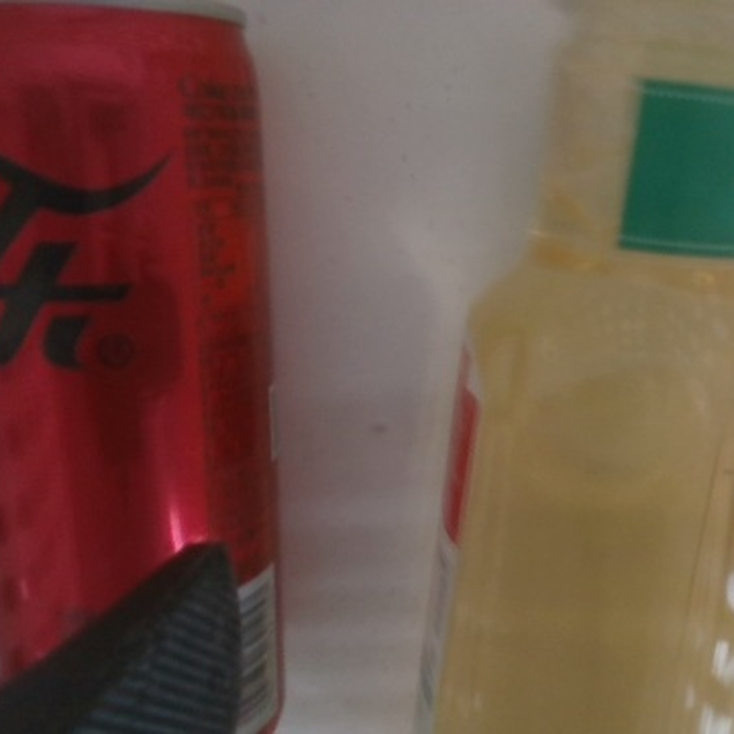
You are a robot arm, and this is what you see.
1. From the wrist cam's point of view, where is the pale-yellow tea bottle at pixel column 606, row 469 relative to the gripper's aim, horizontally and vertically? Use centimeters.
1.4 right, 0.2 up
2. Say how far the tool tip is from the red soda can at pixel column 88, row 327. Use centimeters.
8.2
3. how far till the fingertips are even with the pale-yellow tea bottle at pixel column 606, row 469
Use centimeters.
3.5
